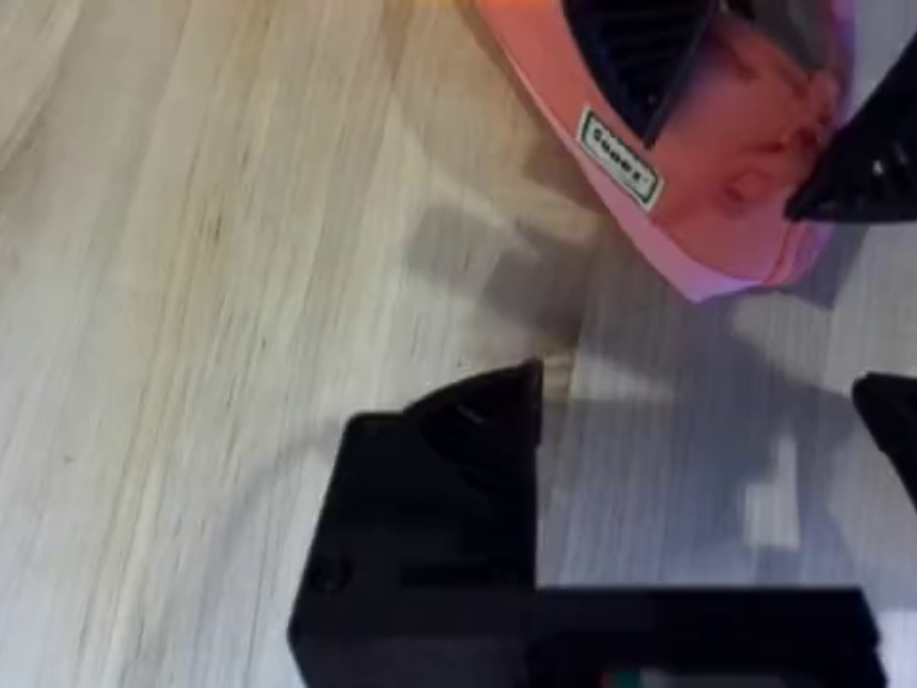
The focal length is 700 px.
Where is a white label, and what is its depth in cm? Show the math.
Location: (635, 174)
Opposite edges: (581, 122), (657, 198)
Size in the image = sqrt((657 - 581)**2 + (198 - 122)**2) = 107 px
Actual size ~ 3.7 cm
Distance from the camera = focal length * actual size / size in the image = 700 * 3.7 / 107 = 24.2 cm
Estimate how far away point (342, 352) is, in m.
0.26
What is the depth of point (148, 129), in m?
0.28
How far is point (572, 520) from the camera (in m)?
0.25
